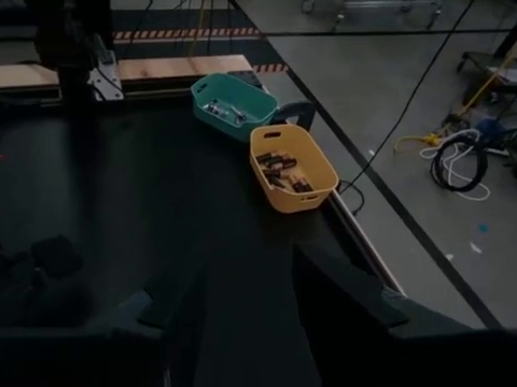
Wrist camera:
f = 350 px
Does the teal plastic bowl measure less than 9 cm from side to side? Return a boolean. Answer: False
What's the distance from my viewpoint to the teal plastic bowl? I need it in cm. Just the number. Answer: 71.6
